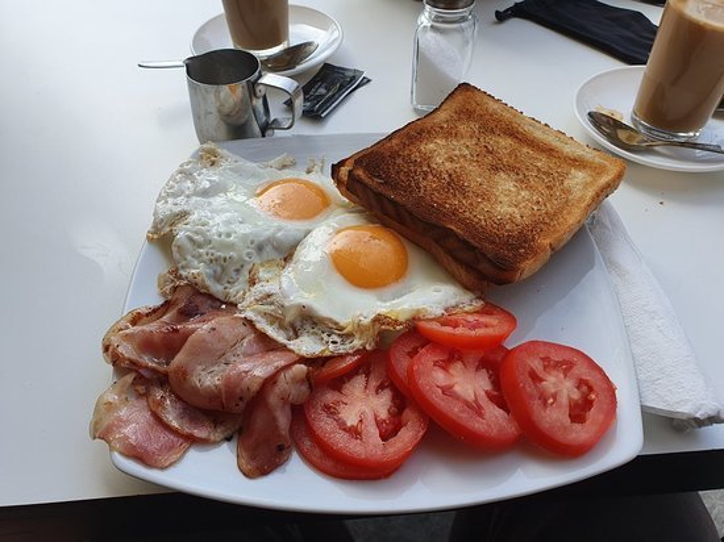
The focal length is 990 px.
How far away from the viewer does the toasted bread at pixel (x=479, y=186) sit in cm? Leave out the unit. 59.2
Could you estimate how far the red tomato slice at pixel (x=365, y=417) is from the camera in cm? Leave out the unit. 48.6
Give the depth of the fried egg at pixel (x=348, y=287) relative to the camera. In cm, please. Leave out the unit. 54.8
